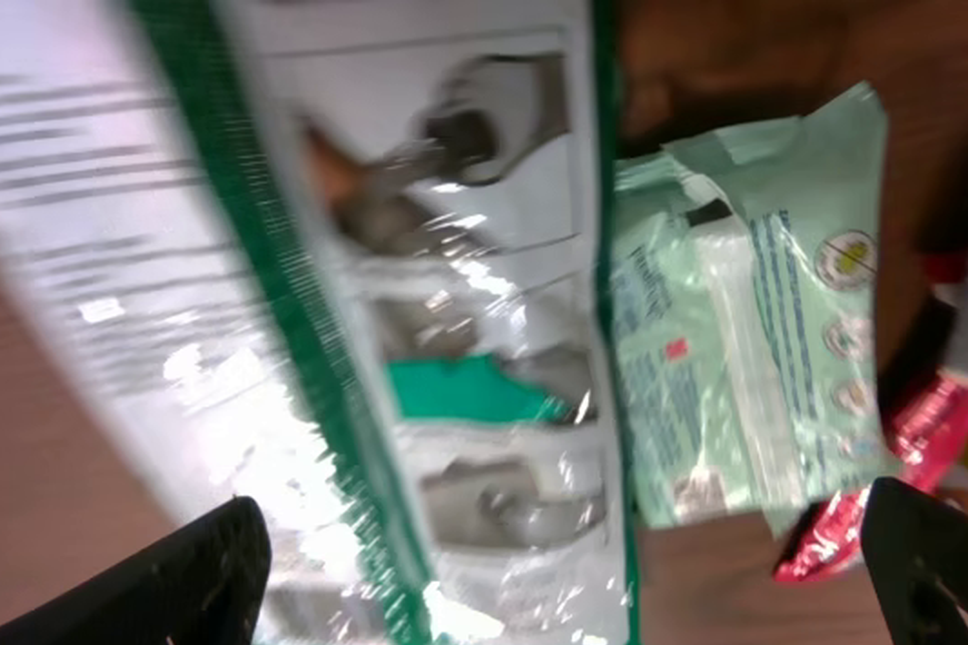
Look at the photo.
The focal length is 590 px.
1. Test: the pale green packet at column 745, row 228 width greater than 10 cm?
No
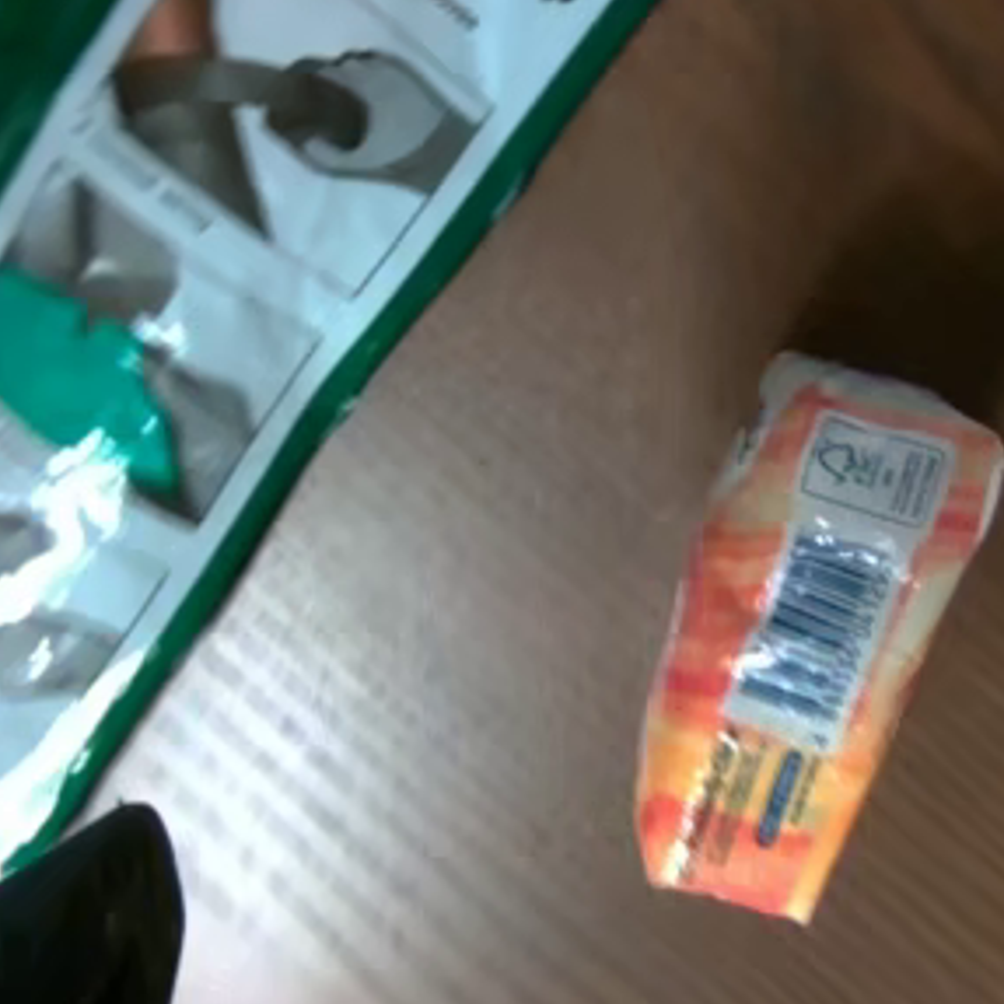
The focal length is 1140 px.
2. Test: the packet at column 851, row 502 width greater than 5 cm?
No
